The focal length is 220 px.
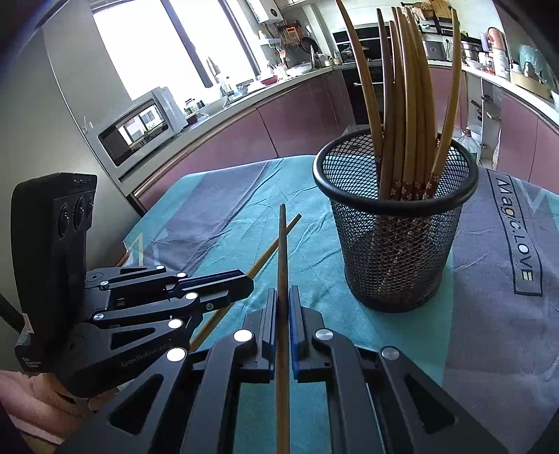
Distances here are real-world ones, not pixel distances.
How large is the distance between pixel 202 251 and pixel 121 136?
70.8cm

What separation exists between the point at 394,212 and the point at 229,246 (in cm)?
18.0

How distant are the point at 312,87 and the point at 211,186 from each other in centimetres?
144.4

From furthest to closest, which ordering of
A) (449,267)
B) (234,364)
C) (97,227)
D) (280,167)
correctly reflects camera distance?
(97,227), (280,167), (449,267), (234,364)

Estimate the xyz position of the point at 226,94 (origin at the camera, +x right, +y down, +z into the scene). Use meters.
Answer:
(-0.376, -1.010, 1.180)

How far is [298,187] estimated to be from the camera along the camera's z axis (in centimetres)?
24.6

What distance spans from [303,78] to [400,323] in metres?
1.534

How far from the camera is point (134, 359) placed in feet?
0.207

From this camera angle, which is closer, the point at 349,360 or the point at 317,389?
the point at 349,360

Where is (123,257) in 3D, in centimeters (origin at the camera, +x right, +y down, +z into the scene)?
(-27.3, 2.6, 29.8)

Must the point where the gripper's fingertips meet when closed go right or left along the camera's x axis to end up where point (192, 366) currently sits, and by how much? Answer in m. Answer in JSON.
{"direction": "left", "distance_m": 0.032}

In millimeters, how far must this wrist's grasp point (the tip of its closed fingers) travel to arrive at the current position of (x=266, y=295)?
36

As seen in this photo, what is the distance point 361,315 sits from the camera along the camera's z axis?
0.418 ft

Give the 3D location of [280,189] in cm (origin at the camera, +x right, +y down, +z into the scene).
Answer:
(-0.1, -6.4, 25.6)

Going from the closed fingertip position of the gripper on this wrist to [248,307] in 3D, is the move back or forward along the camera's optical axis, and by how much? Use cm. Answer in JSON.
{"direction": "forward", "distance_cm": 3.2}

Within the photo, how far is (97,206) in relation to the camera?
364 mm

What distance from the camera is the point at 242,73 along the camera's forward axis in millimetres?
1539

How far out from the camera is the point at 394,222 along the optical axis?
75 millimetres

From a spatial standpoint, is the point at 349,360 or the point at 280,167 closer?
the point at 349,360

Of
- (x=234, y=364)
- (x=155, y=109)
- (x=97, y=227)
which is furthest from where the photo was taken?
(x=155, y=109)

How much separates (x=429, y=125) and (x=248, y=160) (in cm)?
86.7

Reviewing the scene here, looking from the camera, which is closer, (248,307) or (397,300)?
(397,300)

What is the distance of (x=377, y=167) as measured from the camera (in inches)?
4.47

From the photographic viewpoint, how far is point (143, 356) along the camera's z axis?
0.067 metres

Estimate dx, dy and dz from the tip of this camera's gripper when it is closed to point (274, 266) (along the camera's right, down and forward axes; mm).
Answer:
(-7, -16, 51)

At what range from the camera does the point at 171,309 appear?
94 mm

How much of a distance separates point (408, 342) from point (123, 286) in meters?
0.182
